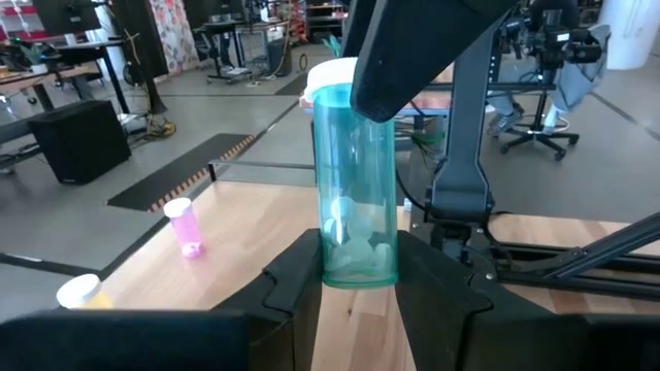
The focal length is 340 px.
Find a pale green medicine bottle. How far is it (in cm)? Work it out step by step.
Pixel: (354, 140)
Edges: (344, 59), (366, 288)
Size in the image = √((366 − 344)² + (288 − 59)²) = 230 px
True size ≈ 6.6 cm
Distance from the camera = focal length × true size ÷ size in the image = 340 × 6.6 ÷ 230 = 9.8 cm
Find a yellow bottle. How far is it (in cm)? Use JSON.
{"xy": [80, 295], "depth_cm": 24.2}
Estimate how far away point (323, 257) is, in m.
0.10
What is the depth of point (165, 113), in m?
4.39
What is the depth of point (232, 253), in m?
0.36
